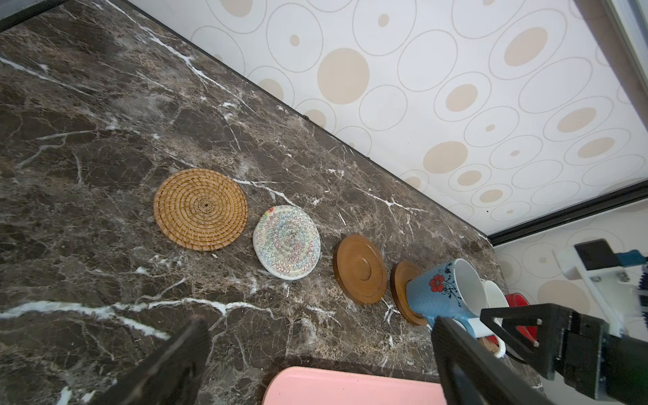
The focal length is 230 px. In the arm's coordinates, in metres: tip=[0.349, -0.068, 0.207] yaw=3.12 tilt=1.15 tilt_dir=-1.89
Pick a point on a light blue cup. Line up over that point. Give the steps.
Light blue cup: pixel (446, 293)
Going straight down, the gripper lands at: (211, 356)
Offset right in the image ≈ 0.296 m
Offset up in the image ≈ 0.074 m
Image right, in the arm's axes = (cos(yaw), sin(yaw)) = (cos(3.12), sin(3.12)) = (-1.000, 0.022)
Image up, in the arm's axes = (-sin(yaw), cos(yaw)) = (-0.022, -1.000)
Move = offset right * image right + offset up * image up = 0.296 * (-1.000, 0.022) + 0.074 * (-0.022, -1.000) = (-0.298, -0.067) m
Goal = tip + move = (0.349, -0.068) + (-0.298, -0.067) = (0.051, -0.135) m
Length of the move = sqrt((-0.298)^2 + (-0.067)^2) = 0.305 m
Lined up before moving (within 0.02 m)? 0.305 >= 0.02, so no
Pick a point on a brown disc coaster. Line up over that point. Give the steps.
Brown disc coaster: pixel (199, 203)
Going straight down, the gripper lands at: (211, 356)
Offset right in the image ≈ -0.053 m
Offset up in the image ≈ 0.151 m
Image right, in the arm's axes = (cos(yaw), sin(yaw)) = (cos(3.12), sin(3.12)) = (-1.000, 0.022)
Image up, in the arm's axes = (-sin(yaw), cos(yaw)) = (-0.022, -1.000)
Move = offset right * image right + offset up * image up = -0.053 * (-1.000, 0.022) + 0.151 * (-0.022, -1.000) = (0.050, -0.152) m
Goal = tip + move = (0.349, -0.068) + (0.050, -0.152) = (0.399, -0.220) m
Length of the move = sqrt(0.050^2 + (-0.152)^2) = 0.160 m
Lined up before moving (within 0.02 m)? 0.160 >= 0.02, so no
